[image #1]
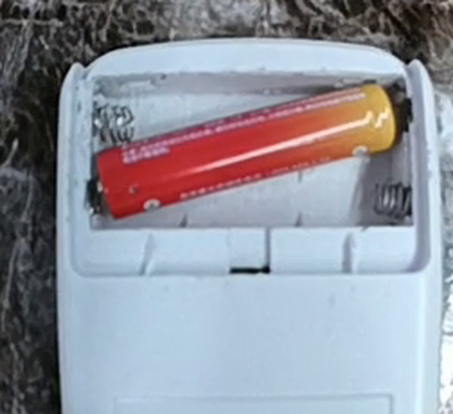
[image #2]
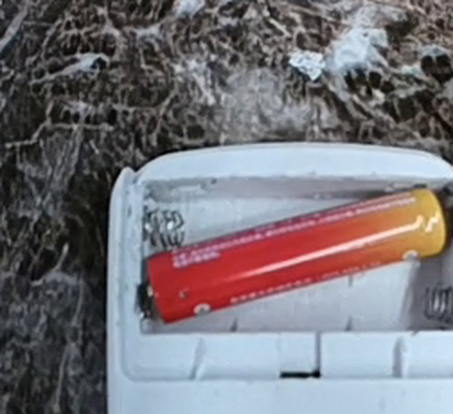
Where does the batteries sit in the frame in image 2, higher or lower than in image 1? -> Lower.
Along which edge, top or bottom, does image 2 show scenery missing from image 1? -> Top.
